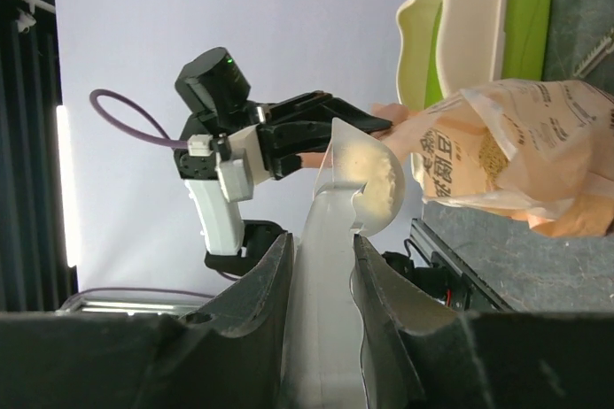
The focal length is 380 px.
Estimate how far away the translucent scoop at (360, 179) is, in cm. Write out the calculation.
Physical span ≈ 4.7 cm
Endpoints: (328, 149), (397, 212)
Apparent span = √((397 - 328)² + (212 - 149)²) = 93 px
Depth = focal length · physical span / apparent span = 380 · 4.7 / 93 = 19.2 cm
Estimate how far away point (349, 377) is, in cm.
10.3
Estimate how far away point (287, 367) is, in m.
0.107
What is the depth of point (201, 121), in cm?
44.5
